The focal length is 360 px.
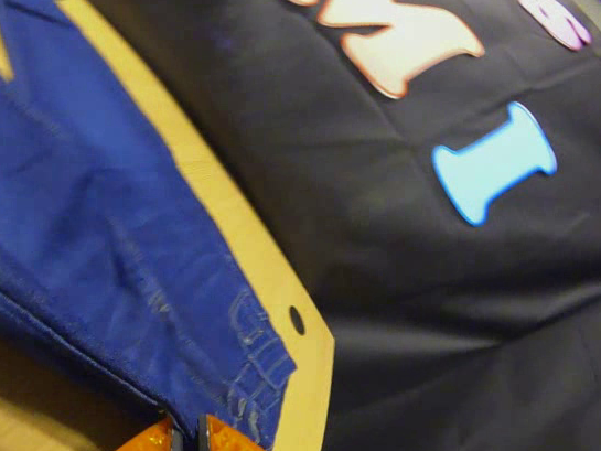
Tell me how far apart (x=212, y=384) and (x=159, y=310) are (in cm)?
8.3

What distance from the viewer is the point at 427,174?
0.617 meters

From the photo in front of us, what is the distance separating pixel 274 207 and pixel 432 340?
52.0 centimetres

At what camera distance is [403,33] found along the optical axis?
0.534 metres

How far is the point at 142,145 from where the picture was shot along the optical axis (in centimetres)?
36.6

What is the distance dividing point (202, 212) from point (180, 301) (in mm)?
172

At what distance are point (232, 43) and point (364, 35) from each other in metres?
0.232

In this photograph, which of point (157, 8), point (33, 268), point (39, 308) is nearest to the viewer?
point (39, 308)

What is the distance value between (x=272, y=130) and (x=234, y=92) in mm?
103

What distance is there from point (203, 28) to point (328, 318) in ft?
2.307

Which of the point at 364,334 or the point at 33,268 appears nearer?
the point at 33,268

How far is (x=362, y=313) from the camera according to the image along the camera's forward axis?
749mm

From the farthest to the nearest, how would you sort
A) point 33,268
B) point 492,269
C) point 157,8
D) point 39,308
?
point 492,269
point 157,8
point 33,268
point 39,308

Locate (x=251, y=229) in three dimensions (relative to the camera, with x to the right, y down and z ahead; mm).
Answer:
(-81, 8, 587)

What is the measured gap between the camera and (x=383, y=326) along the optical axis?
76.5 cm

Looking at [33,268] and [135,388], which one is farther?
[33,268]

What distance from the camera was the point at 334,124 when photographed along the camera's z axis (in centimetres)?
59.3

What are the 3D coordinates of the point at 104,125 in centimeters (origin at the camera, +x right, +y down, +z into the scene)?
(-19.3, -12.6, 31.1)

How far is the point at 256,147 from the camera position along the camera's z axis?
2.012 feet

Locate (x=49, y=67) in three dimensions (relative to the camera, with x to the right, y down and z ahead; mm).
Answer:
(-244, -207, 270)

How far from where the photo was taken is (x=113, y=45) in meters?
0.500

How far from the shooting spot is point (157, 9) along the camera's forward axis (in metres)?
0.505
